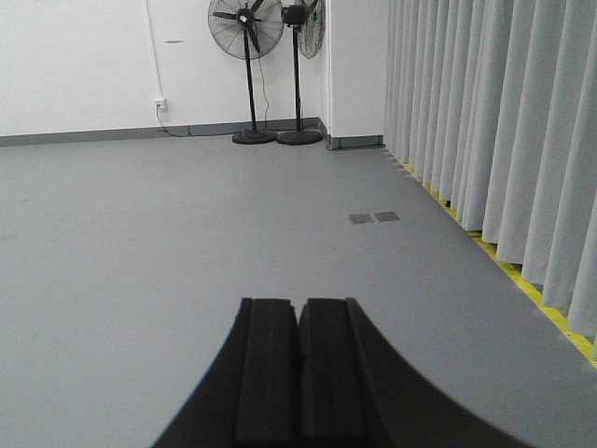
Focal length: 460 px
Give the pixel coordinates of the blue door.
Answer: I can't answer that: there isn't a blue door in the photo.
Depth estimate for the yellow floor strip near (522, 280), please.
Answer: Approx. 1.80 metres.
